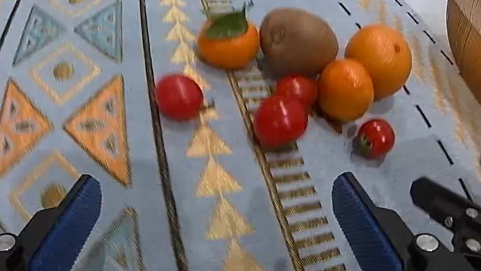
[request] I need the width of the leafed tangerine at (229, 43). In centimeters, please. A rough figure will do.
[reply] 5 cm, roughly.
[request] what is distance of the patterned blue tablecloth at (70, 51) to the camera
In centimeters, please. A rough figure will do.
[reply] 23 cm or so.
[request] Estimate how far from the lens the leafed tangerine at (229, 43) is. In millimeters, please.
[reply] The depth is 224 mm.
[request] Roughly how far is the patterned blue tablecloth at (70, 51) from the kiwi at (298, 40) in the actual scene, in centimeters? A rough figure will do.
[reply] They're about 17 cm apart.
